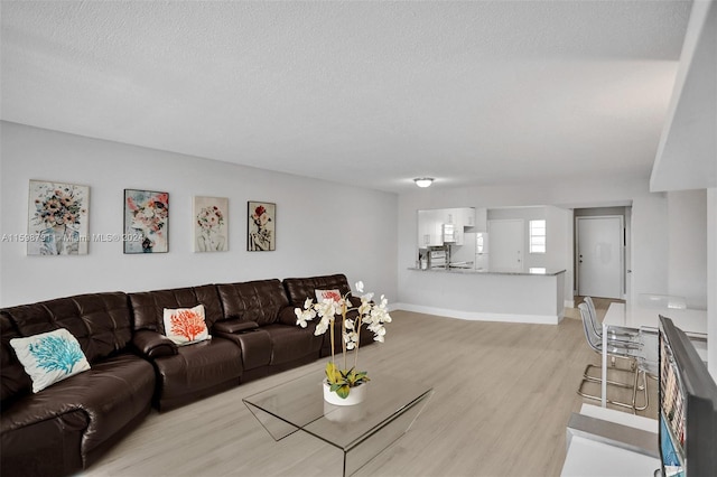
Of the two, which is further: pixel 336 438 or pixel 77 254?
pixel 77 254

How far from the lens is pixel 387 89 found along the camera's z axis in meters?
2.58

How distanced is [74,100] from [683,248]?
680 cm

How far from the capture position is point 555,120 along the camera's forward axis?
321 centimetres

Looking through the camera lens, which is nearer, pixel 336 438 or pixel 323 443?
pixel 336 438

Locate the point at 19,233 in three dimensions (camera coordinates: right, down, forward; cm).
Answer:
(-291, -4, 335)

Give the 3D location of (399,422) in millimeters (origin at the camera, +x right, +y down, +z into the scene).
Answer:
(278, 1254, 2648)

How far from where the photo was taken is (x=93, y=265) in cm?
380

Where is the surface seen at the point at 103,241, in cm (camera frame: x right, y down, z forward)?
(-253, 3, 387)

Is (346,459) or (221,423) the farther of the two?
(221,423)

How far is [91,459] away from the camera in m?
2.49

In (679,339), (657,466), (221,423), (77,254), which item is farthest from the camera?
(77,254)

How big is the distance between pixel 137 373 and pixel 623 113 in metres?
4.27

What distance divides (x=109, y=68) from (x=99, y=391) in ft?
6.75

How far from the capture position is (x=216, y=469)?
2.48 meters

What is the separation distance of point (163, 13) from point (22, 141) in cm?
259

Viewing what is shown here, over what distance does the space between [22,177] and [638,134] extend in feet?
18.1

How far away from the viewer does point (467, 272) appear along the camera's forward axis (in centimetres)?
728

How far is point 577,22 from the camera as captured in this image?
179cm

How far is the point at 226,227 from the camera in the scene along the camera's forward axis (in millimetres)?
4918

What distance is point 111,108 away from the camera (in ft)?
9.75

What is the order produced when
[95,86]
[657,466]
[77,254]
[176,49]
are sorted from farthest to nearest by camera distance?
[77,254] > [95,86] > [176,49] > [657,466]

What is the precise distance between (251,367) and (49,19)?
313 centimetres
